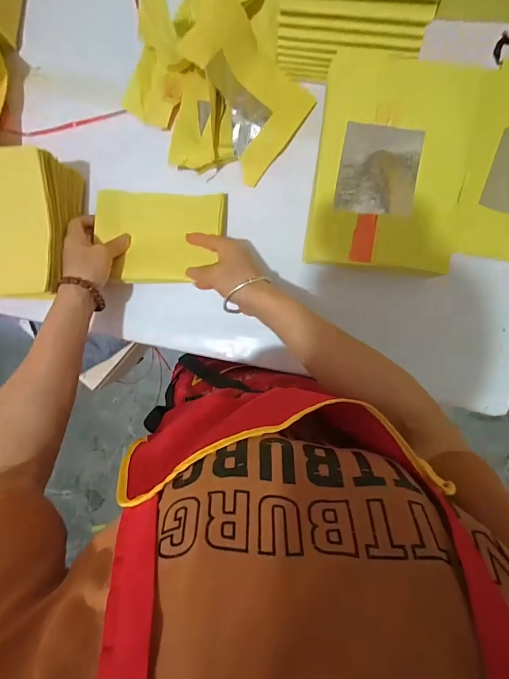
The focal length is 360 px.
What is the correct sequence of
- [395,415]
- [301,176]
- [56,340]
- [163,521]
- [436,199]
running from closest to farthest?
[163,521] < [395,415] < [56,340] < [436,199] < [301,176]

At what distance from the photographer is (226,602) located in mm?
159

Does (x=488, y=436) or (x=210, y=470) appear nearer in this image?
(x=210, y=470)

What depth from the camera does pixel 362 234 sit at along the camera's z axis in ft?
1.374

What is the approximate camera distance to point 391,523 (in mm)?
191

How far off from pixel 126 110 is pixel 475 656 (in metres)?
0.600

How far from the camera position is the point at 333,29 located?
1.319 feet

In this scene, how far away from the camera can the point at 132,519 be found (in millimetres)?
204

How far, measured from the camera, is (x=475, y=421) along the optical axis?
1.386 metres

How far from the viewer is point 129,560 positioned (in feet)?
0.592

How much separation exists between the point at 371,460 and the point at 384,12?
18.08 inches

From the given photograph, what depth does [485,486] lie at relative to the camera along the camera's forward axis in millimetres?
263

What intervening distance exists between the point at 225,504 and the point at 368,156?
0.404 metres

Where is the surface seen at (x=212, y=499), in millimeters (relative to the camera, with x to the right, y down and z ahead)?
(-23, 86, 194)

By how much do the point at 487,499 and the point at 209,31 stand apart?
52.5cm

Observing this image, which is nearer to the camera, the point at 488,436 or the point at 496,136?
the point at 496,136

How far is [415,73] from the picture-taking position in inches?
16.38

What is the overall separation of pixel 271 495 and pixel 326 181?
361 millimetres

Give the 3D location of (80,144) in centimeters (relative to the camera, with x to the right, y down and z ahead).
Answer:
(-23.4, -26.2, 47.4)

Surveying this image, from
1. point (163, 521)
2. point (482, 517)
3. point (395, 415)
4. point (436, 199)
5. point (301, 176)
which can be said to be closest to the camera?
point (163, 521)

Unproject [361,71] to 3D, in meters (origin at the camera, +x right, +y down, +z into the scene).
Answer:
(0.121, -0.304, 0.407)

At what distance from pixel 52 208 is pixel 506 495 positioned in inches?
20.06

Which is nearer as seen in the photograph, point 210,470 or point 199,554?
point 199,554
